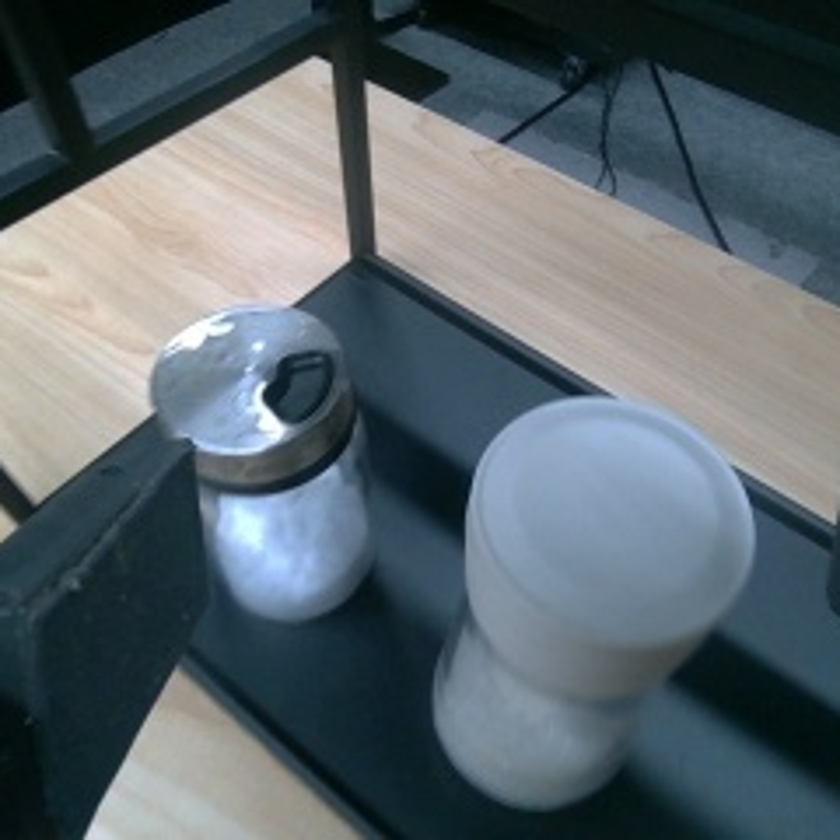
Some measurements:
### Suppose someone exchanges the positions of the scuffed silver lid near [250, 383] and the frosted white lid near [610, 512]; where would the frosted white lid near [610, 512] sit relative to the scuffed silver lid near [250, 383] in the photo, left or right?
a: left
b: right
a

### Suppose the picture is spun 180°: on which side of the frosted white lid near [610, 512] does the scuffed silver lid near [250, 383] land, right or left?
a: left
b: right
b

